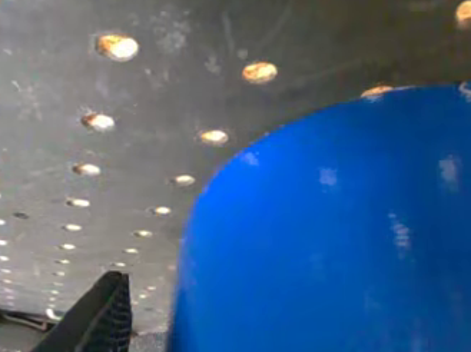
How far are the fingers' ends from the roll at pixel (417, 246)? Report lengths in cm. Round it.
5

